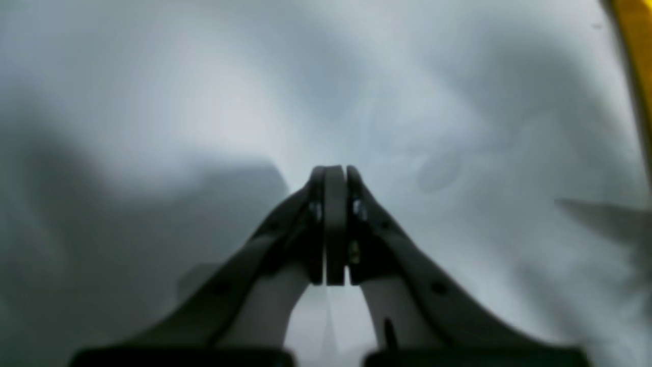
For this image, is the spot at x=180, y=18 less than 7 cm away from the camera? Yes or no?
no
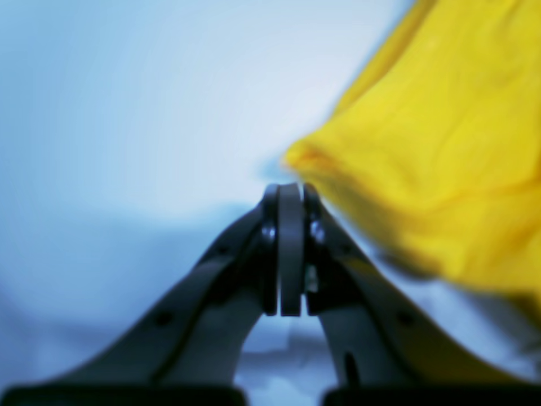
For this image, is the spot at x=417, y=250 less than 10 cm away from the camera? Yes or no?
no
